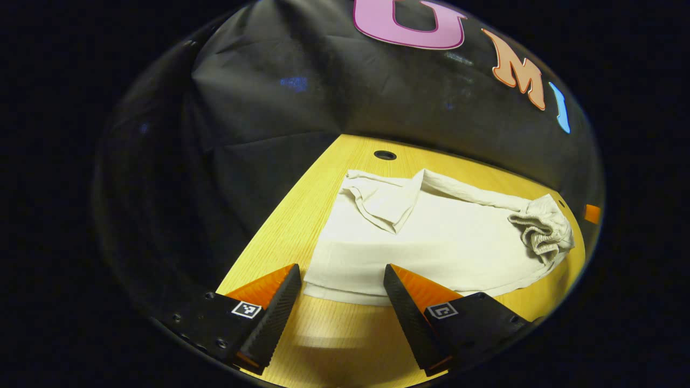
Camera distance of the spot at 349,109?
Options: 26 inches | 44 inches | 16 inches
16 inches
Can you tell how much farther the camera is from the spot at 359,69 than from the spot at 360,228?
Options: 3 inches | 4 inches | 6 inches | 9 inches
4 inches
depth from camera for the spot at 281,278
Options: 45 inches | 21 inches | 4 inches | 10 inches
4 inches
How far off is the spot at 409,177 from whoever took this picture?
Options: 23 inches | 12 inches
12 inches
